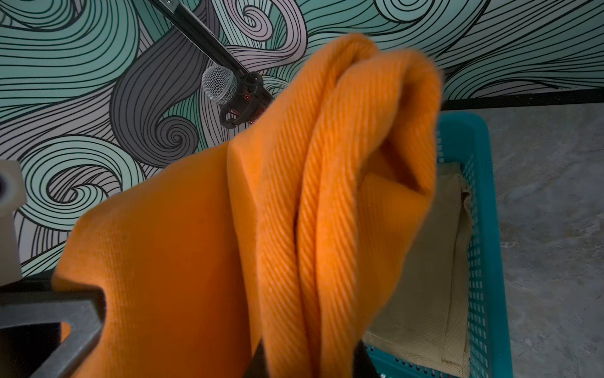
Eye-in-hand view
Straight-line distance, the surface at [504, 365] to the surface at [114, 331]: 12.0 inches.
Relative to the camera, the surface at [114, 331] sits at a depth of 3.7 inches.
Between the surface at [511, 204] and the surface at [300, 268], the one that comes first in depth is the surface at [300, 268].
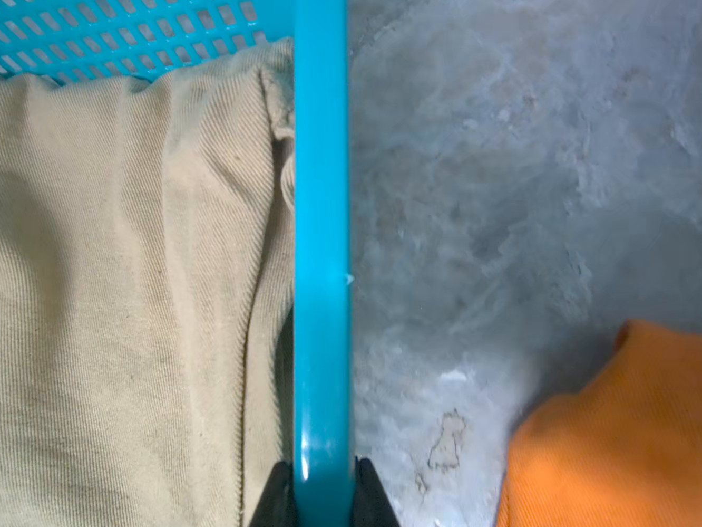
Straight-line distance, the surface at [70, 10] to the surface at [52, 243]: 3.9 inches.
Relative to the camera, the surface at [71, 291] sits at a depth of 6.2 inches.
Between the surface at [338, 290] and the surface at [673, 219], the one that comes first in depth is the surface at [338, 290].
